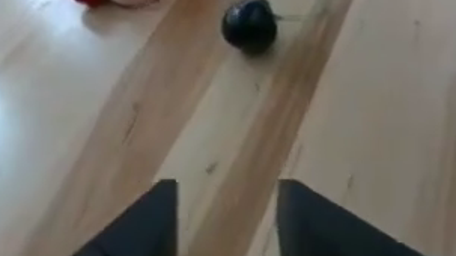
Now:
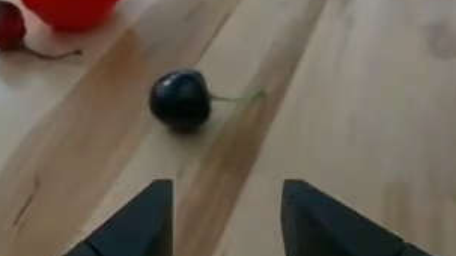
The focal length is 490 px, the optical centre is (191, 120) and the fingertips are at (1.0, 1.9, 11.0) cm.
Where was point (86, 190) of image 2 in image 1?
[179, 107]
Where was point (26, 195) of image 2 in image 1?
[129, 119]
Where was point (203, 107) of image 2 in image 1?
[270, 28]
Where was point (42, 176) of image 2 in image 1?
[140, 103]
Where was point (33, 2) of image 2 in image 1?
out of view
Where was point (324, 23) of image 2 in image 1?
out of view
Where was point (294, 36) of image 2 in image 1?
out of view
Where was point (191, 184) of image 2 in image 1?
[266, 97]
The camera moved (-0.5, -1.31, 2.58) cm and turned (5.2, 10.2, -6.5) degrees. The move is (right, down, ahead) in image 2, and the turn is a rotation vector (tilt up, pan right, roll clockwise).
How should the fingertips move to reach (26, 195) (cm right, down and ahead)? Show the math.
Match in image 1: (129, 119)
Lens distortion: small
Corrected for the turn = (129, 119) rotated by (-5.2, -10.2, 6.5) degrees = (35, 152)
Shift in y = 152 - 195 = -43 px
Pixels from centre = 152 - 120 = 32 px
Depth = (focal length · move down - pixels from centre · move ahead) / shift = (490 · (-1.31) - 32 · 2.58) / (-43) = (-641.9 - 82.56) / (-43) = -724.46 / (-43) = 16.8 cm
Right of the camera = (x - centre x) · depth / focal length = (26 - 191) · 16.8 / 490 = -5.7 cm
Down from the camera = (y - centre y) · depth / focal length = (195 - 120) · 16.8 / 490 = 2.6 cm
Offset = (right, down, depth) - fingertips = (-5.7, 2.6, 16.8) - (1.0, 1.9, 11.0) = (-6.7, 0.7, 5.8) cm
Is that point where the fingertips would close? no
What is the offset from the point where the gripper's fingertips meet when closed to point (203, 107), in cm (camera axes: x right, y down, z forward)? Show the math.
Match in image 1: (270, 28)
Lens distortion: small
Corrected for the turn = (270, 28) rotated by (-5.2, -10.2, 6.5) degrees = (189, 79)
Shift in y = 79 - 107 = -28 px
Pixels from centre = 79 - 120 = -41 px
Depth = (focal length · move down - pixels from centre · move ahead) / shift = (490 · (-1.31) - (-41) · 2.58) / (-28) = (-641.9 - (-105.78)) / (-28) = -536.12 / (-28) = 19.1 cm
Right of the camera = (x - centre x) · depth / focal length = (203 - 191) · 19.1 / 490 = 0.5 cm
Down from the camera = (y - centre y) · depth / focal length = (107 - 120) · 19.1 / 490 = -0.5 cm
Offset = (right, down, depth) - fingertips = (0.5, -0.5, 19.1) - (1.0, 1.9, 11.0) = (-0.5, -2.4, 8.1) cm
Is that point where the fingertips would close? no
